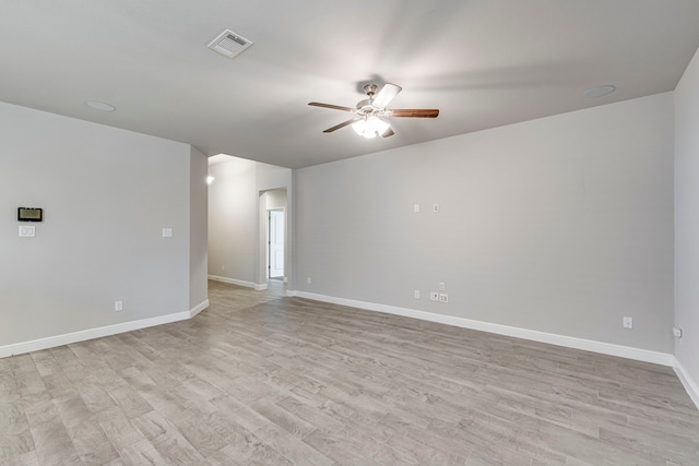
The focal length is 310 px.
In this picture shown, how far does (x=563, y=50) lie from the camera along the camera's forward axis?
228 centimetres

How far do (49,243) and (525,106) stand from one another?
18.0ft

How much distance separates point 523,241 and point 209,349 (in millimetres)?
3877

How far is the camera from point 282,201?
8203mm

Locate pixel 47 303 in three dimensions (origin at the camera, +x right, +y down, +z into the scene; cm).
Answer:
(-340, 80, 346)

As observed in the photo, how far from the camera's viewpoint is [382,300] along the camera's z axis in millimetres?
5070

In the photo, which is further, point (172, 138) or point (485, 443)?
point (172, 138)

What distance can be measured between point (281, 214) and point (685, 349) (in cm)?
805

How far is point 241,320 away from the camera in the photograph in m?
4.57

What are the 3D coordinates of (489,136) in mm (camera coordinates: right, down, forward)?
(1819, -1246, 3990)

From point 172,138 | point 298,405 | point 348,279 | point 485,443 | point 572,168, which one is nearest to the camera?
point 485,443

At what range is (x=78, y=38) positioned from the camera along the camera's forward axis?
2113 mm

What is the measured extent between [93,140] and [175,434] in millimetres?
3658

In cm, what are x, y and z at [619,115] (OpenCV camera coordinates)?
(280, -122, 319)

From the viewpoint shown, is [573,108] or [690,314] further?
[573,108]

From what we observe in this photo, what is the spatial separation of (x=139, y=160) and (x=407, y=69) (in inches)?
146

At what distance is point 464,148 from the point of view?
420 cm

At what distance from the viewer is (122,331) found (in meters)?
4.00

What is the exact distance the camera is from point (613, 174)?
3232 mm

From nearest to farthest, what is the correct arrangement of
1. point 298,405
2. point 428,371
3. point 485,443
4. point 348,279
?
point 485,443 → point 298,405 → point 428,371 → point 348,279

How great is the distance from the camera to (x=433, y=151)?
14.7 feet

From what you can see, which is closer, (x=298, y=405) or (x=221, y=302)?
(x=298, y=405)

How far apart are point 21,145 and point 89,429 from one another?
3.18m
